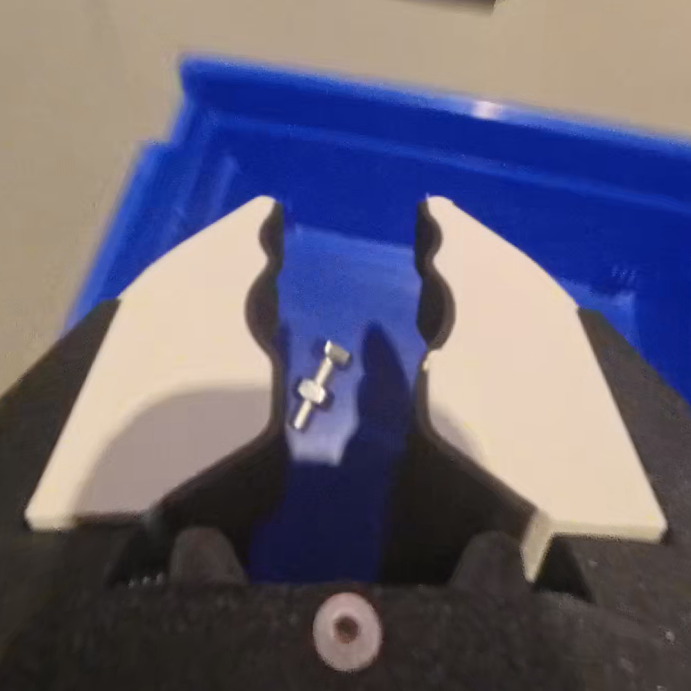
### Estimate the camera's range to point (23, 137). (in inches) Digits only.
11.4

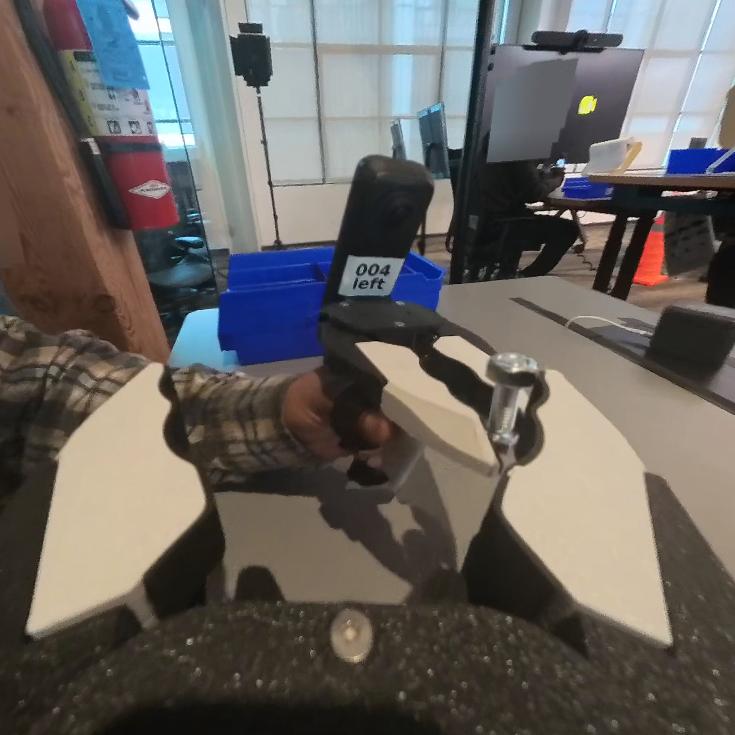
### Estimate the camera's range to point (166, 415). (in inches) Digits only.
3.5

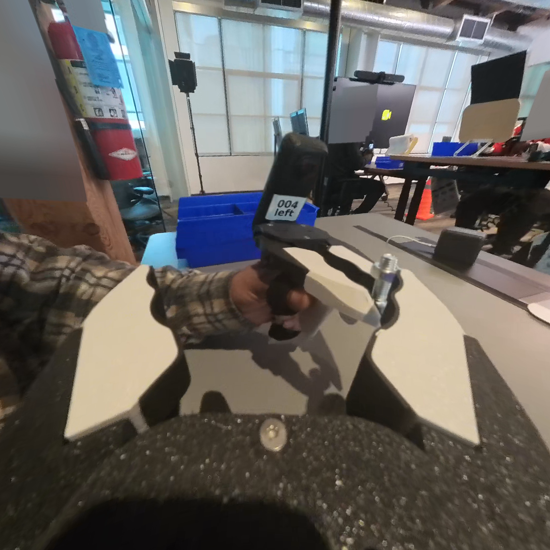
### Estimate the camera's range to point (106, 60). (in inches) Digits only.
19.7

